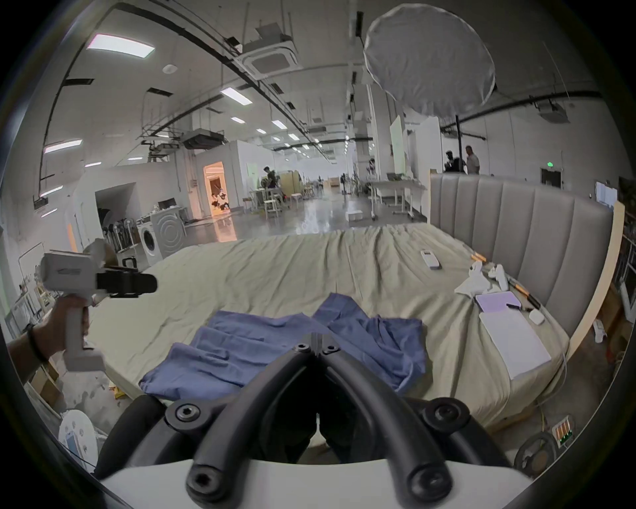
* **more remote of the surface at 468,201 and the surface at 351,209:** The surface at 351,209.
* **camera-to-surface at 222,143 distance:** 617.1 cm.
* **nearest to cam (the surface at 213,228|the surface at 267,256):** The surface at 267,256.
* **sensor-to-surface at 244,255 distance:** 96.7 cm.
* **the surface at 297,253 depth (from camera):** 90.8 cm.
